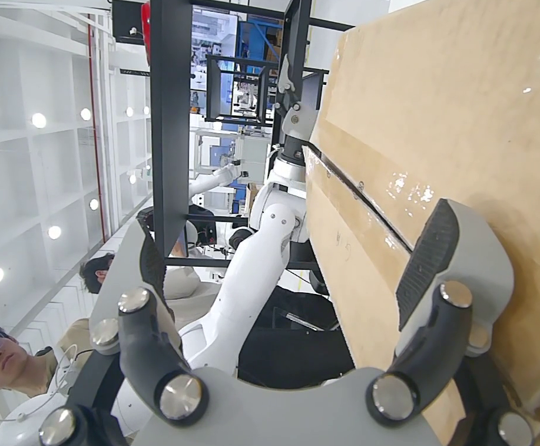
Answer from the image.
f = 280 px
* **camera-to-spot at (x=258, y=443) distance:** 6.2 cm
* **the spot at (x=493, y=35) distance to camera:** 9.7 cm
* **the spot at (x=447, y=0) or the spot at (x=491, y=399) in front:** the spot at (x=491, y=399)
